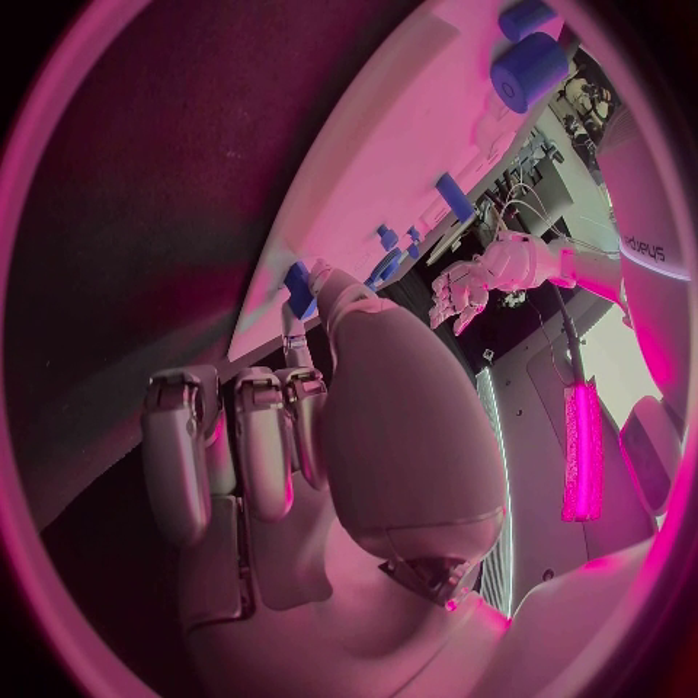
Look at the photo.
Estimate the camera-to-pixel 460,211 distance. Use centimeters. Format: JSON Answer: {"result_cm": 13.0}
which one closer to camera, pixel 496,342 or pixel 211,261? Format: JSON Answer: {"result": "pixel 211,261"}
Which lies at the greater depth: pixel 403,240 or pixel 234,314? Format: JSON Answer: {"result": "pixel 403,240"}
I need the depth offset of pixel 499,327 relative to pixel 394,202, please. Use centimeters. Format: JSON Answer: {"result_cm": 225.7}
